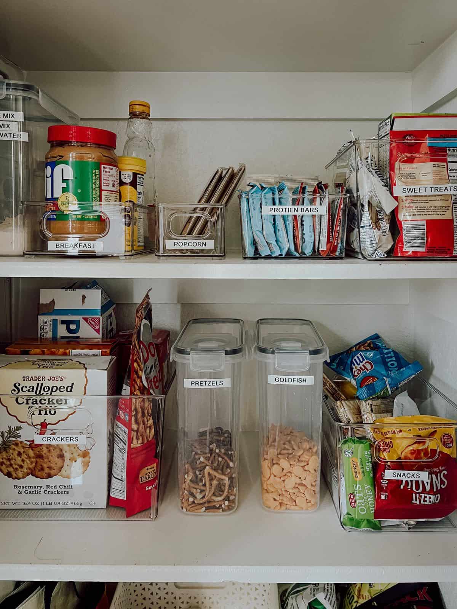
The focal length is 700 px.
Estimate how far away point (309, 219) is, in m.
1.044
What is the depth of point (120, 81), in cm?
127.9
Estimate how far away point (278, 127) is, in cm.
130.1
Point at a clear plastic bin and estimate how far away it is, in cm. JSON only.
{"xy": [210, 414], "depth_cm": 108.3}
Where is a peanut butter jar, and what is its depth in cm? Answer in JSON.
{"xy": [80, 179], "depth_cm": 102.9}
